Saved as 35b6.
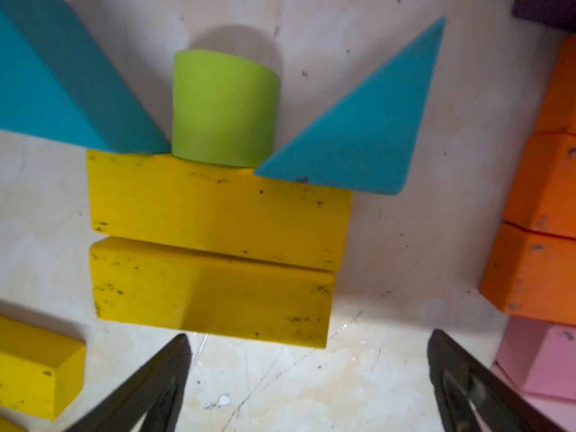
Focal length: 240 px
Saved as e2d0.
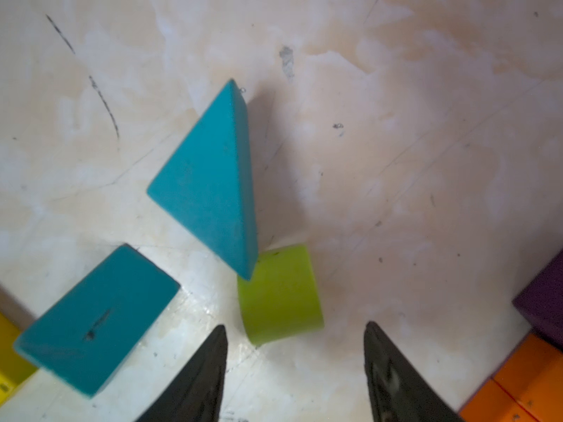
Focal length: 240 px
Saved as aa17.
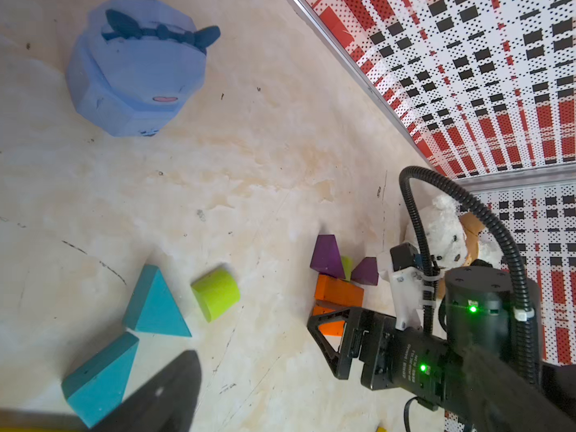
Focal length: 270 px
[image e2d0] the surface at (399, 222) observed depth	10.4 cm
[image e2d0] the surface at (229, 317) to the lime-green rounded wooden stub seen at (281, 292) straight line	3.3 cm
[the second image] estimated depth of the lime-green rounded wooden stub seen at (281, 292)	9.0 cm
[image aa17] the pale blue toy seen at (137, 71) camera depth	15.6 cm
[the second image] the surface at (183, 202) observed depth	7.2 cm
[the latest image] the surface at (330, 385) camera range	36.1 cm
